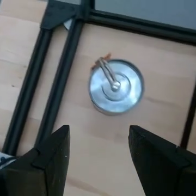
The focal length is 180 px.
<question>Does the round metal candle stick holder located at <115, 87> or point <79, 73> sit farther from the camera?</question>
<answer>Point <79, 73>.</answer>
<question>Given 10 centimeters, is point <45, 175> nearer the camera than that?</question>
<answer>Yes.</answer>
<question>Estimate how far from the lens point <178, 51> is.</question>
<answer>33.7 centimeters.</answer>
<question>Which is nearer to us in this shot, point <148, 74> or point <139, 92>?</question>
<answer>Point <139, 92>.</answer>
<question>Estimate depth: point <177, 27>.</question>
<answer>33.1 centimeters.</answer>
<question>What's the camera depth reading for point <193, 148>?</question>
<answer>31.6 centimeters.</answer>
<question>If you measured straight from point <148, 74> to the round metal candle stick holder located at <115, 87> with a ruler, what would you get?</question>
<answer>11.9 centimeters.</answer>
